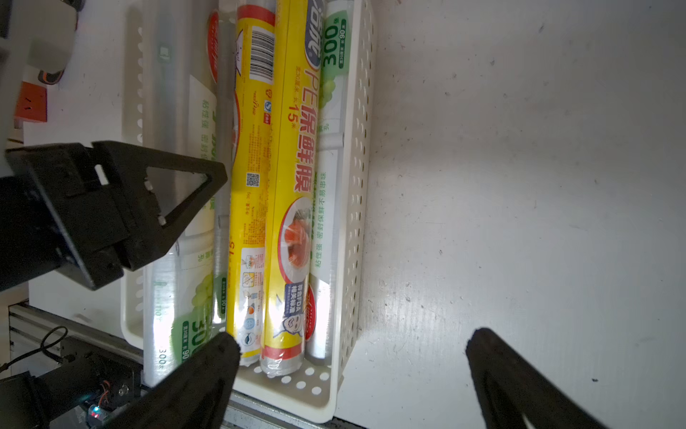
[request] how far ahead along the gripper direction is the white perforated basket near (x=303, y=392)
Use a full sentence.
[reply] Projected onto the approach axis, the distance from the fingertips to the white perforated basket near (x=303, y=392) comes to 6 cm.
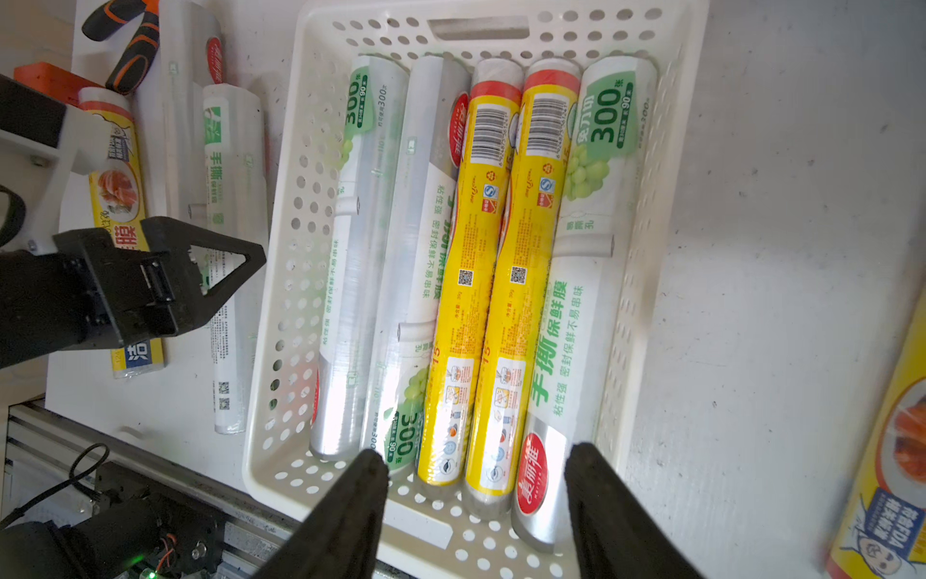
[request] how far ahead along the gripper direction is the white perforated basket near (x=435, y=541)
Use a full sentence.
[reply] Projected onto the approach axis, the distance from the fingertips to the white perforated basket near (x=435, y=541) comes to 6 cm.
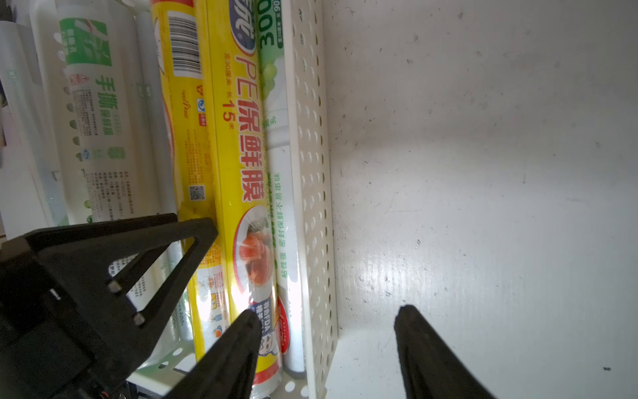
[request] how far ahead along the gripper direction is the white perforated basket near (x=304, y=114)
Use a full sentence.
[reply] Projected onto the approach axis, the distance from the fingertips to the white perforated basket near (x=304, y=114) comes to 9 cm.
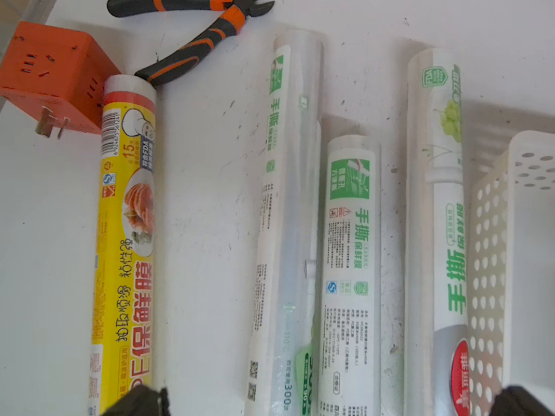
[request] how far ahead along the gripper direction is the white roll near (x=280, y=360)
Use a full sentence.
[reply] Projected onto the approach axis, the distance from the fingertips to the white roll near (x=280, y=360) comes to 11 cm.
